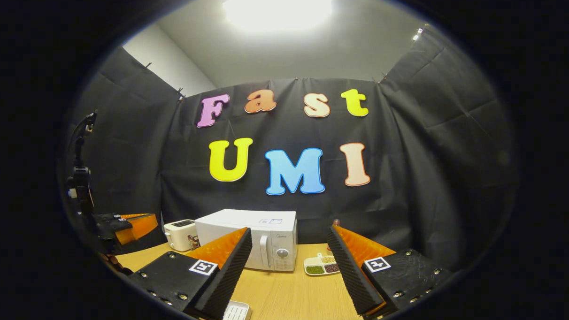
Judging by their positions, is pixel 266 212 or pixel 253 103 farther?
pixel 253 103

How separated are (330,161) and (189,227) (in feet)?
2.919

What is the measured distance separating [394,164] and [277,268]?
933 mm

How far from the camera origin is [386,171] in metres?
0.806

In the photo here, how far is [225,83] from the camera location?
94.86 inches

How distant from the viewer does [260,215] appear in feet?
2.237

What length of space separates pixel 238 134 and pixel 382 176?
0.999m

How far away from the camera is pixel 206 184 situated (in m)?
0.901

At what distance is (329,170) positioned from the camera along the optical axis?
33.96 inches

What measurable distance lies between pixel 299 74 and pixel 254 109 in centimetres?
182.8

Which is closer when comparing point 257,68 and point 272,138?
point 272,138

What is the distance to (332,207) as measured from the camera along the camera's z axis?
801mm

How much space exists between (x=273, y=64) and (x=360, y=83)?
1.666 metres

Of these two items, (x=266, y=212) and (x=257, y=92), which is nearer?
(x=266, y=212)

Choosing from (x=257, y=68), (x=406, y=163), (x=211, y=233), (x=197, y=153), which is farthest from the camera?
(x=257, y=68)

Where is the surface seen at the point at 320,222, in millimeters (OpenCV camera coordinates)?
(207, 406, 783)

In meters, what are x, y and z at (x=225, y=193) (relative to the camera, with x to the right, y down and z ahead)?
(-0.374, 0.237, 0.879)

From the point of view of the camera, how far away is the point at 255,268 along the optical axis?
454 mm

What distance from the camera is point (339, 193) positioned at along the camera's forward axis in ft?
2.688

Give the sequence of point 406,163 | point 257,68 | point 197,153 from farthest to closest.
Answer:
point 257,68 > point 197,153 > point 406,163

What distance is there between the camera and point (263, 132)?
3.168 ft

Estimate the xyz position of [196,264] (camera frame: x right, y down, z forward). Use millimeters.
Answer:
(-54, 70, 57)

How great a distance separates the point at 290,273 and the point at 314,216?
1.393 feet
